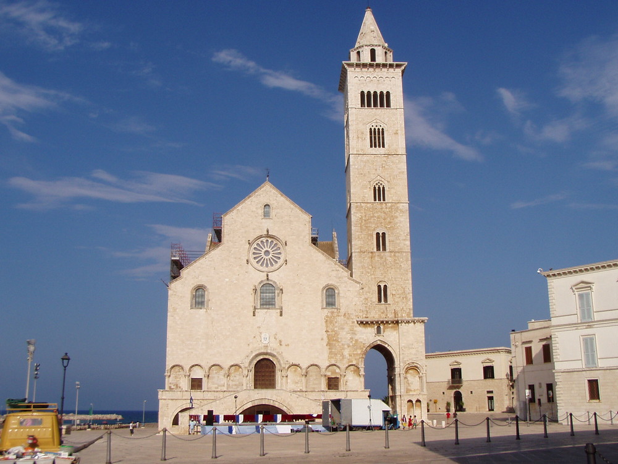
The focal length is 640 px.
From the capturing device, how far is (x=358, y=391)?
45.1 meters

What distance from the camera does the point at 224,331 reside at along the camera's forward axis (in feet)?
149

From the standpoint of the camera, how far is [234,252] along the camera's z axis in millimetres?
47094

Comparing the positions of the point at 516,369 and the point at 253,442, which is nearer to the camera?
the point at 253,442

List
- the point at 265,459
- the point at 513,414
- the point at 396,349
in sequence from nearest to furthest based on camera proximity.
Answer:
the point at 265,459 < the point at 396,349 < the point at 513,414

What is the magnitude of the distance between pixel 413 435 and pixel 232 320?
54.8ft

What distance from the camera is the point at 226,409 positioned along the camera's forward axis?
140ft

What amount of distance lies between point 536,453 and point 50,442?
15.9m

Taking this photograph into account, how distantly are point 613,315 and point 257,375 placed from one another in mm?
23613

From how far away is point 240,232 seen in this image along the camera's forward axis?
156 feet

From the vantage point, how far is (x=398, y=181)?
49656mm

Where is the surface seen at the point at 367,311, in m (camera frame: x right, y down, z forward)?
(4.31, 5.86, 47.12)

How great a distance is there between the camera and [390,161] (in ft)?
165

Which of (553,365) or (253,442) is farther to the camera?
(553,365)

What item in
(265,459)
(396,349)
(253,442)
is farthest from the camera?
(396,349)

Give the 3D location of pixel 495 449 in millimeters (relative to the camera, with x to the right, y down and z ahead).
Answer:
(6917, 8064, 23719)

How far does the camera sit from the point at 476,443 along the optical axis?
26.7 m

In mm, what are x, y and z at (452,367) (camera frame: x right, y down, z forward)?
(15434, 14571, 68625)

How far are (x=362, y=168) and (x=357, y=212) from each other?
3.63 m

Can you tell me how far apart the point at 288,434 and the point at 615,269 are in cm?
2183

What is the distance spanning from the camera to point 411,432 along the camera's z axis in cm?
3766

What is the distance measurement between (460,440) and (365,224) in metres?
22.8

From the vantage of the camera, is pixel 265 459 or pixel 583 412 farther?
pixel 583 412
